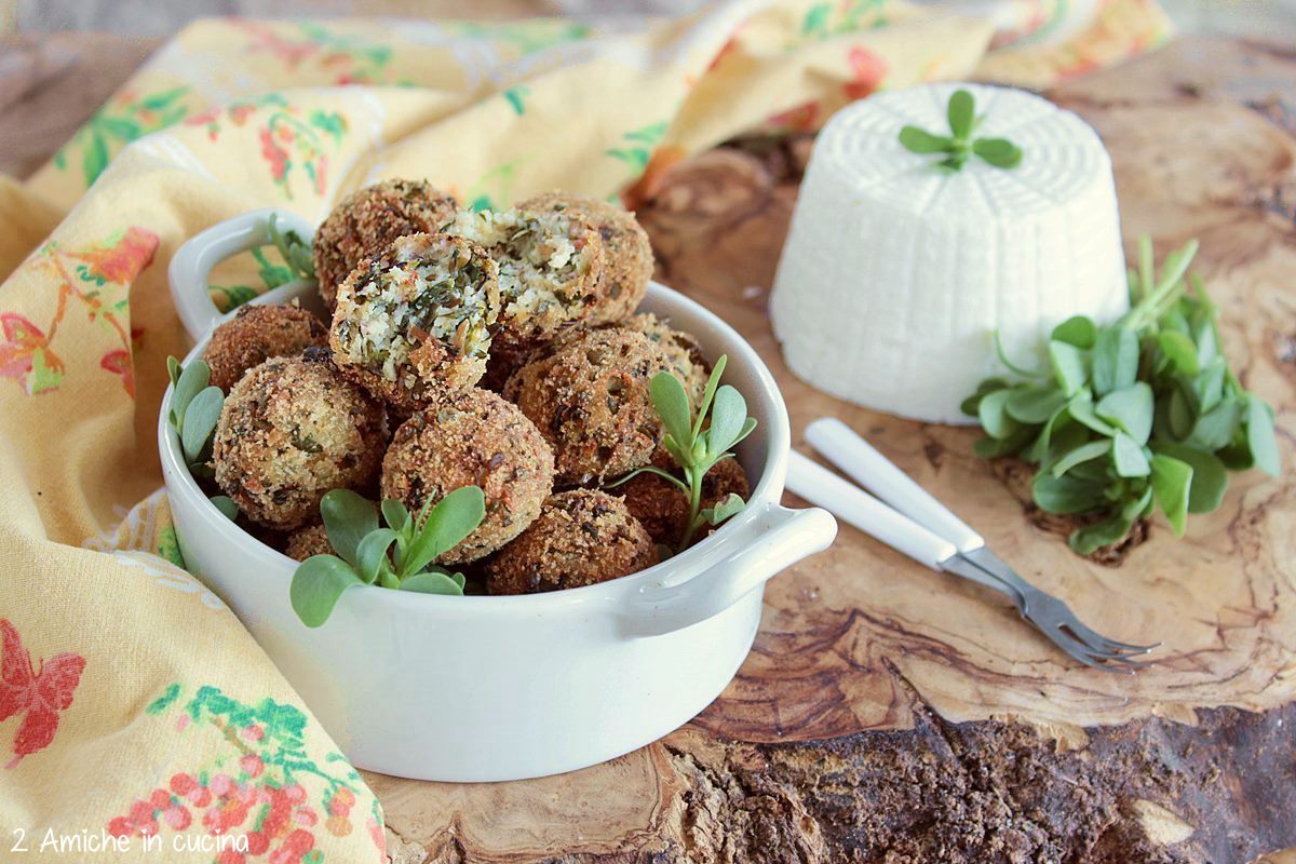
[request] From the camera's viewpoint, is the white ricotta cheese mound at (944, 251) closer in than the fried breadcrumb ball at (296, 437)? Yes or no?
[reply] No
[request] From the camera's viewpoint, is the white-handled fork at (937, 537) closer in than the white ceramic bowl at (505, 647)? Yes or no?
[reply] No
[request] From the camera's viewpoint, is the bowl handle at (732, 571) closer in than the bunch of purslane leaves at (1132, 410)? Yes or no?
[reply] Yes
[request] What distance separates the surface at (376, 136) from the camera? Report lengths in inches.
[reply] 25.1 in
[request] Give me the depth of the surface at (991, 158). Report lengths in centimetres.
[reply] 59.5 cm
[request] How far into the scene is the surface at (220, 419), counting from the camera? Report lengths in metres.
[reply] 0.457 m
